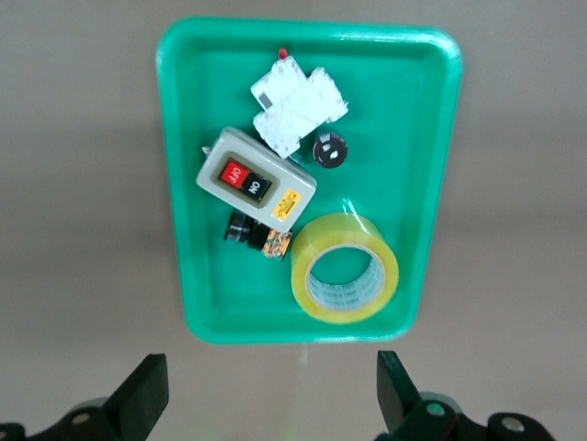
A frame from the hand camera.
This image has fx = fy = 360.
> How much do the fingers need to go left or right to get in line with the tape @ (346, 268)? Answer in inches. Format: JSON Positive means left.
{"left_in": -2.7}
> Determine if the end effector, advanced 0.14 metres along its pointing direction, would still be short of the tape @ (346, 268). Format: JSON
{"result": true}
